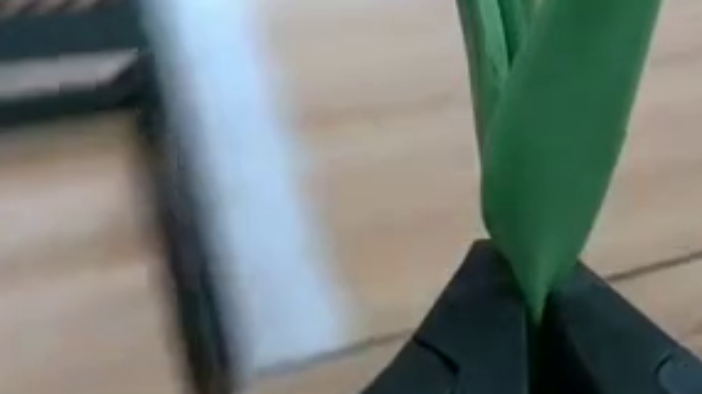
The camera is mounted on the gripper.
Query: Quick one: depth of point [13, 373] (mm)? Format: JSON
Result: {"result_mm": 421}
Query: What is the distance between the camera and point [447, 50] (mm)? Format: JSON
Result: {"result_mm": 374}
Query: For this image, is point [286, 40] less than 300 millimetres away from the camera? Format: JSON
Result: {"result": false}
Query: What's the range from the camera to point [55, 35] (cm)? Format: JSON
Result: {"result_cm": 52.4}
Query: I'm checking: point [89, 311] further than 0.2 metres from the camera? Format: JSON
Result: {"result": true}
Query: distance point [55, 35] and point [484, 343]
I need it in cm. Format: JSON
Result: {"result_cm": 50.4}
